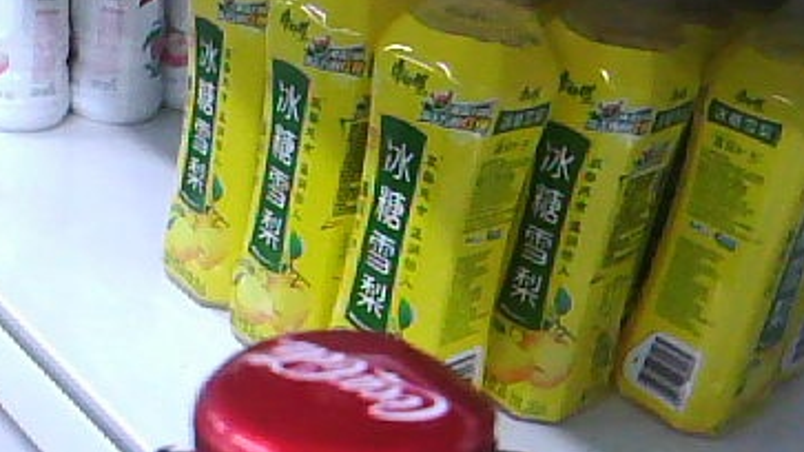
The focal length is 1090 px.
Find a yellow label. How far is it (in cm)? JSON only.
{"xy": [621, 114], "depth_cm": 42.4}
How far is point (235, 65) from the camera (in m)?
0.486
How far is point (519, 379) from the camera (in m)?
0.483
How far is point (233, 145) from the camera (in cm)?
50.0
